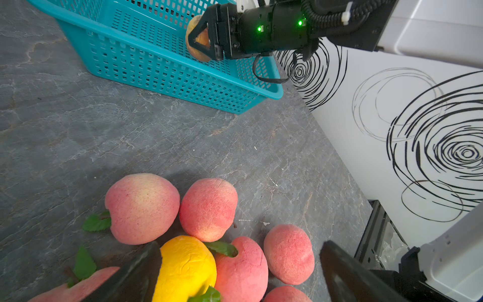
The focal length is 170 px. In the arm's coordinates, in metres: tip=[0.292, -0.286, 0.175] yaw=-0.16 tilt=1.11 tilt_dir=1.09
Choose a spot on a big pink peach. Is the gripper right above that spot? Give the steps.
Big pink peach: at (287, 246)
Where the gripper would land: (186, 255)
Offset right in the image ≈ 0.148 m
Offset up in the image ≈ 0.013 m
Image right, in the arm's axes = (cos(yaw), sin(yaw)) = (cos(-0.16), sin(-0.16)) = (0.987, -0.159)
Image up, in the arm's axes = (-sin(yaw), cos(yaw)) = (0.159, 0.987)
Move = offset right × image right + offset up × image up = 0.148 × (0.987, -0.159) + 0.013 × (0.159, 0.987) = (0.148, -0.011) m
Target = tip + move = (0.292, -0.286) + (0.148, -0.011) = (0.440, -0.297) m
Length of the move = √(0.148² + (-0.011)²) = 0.148 m
Lined up (within 0.02 m)? 0.148 ≥ 0.02, so no
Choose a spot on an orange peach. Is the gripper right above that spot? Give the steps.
Orange peach: at (143, 197)
Where the gripper would land: (186, 255)
Offset right in the image ≈ -0.051 m
Offset up in the image ≈ 0.046 m
Image right, in the arm's axes = (cos(yaw), sin(yaw)) = (cos(-0.16), sin(-0.16)) = (0.987, -0.159)
Image up, in the arm's axes = (-sin(yaw), cos(yaw)) = (0.159, 0.987)
Move = offset right × image right + offset up × image up = -0.051 × (0.987, -0.159) + 0.046 × (0.159, 0.987) = (-0.043, 0.054) m
Target = tip + move = (0.292, -0.286) + (-0.043, 0.054) = (0.249, -0.232) m
Length of the move = √((-0.043)² + 0.054²) = 0.069 m
Lined up (within 0.02 m)? 0.069 ≥ 0.02, so no
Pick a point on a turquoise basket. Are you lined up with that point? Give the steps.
Turquoise basket: at (124, 36)
Where the gripper would land: (186, 255)
Offset right in the image ≈ -0.116 m
Offset up in the image ≈ 0.202 m
Image right, in the arm's axes = (cos(yaw), sin(yaw)) = (cos(-0.16), sin(-0.16)) = (0.987, -0.159)
Image up, in the arm's axes = (-sin(yaw), cos(yaw)) = (0.159, 0.987)
Move = offset right × image right + offset up × image up = -0.116 × (0.987, -0.159) + 0.202 × (0.159, 0.987) = (-0.082, 0.218) m
Target = tip + move = (0.292, -0.286) + (-0.082, 0.218) = (0.210, -0.068) m
Length of the move = √((-0.082)² + 0.218²) = 0.233 m
Lined up (within 0.02 m)? 0.233 ≥ 0.02, so no
